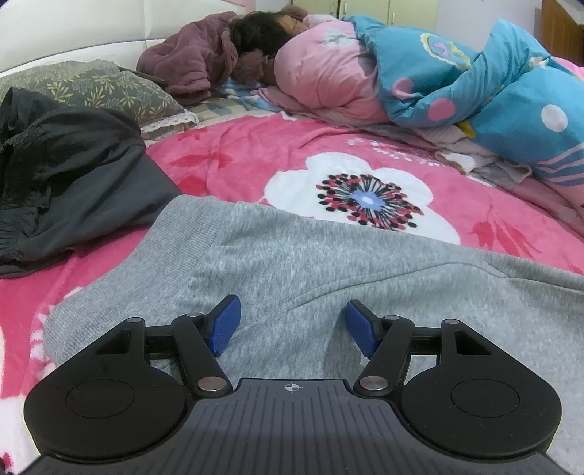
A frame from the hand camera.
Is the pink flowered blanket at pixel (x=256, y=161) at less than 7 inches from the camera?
No.
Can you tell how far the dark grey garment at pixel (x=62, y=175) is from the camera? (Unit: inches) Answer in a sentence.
Along the camera's viewing axis, the dark grey garment at pixel (x=62, y=175) is 8.6 inches out.
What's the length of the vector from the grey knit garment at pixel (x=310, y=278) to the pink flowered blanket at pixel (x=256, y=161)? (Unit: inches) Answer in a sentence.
Between the grey knit garment at pixel (x=310, y=278) and the pink flowered blanket at pixel (x=256, y=161), the distance is 10.3 inches.
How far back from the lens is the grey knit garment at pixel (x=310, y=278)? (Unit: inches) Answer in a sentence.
From the lens, the grey knit garment at pixel (x=310, y=278) is about 6.4 inches away.
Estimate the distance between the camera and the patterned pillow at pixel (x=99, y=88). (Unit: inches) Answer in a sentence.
From the viewpoint of this photo, the patterned pillow at pixel (x=99, y=88) is 10.6 inches away.
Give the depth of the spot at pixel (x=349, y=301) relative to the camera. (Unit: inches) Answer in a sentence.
The range from the camera to the spot at pixel (x=349, y=301) is 5.5 inches.
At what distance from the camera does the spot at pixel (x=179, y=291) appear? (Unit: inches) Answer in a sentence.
Relative to the camera, the spot at pixel (x=179, y=291) sits at a depth of 5.5 inches.
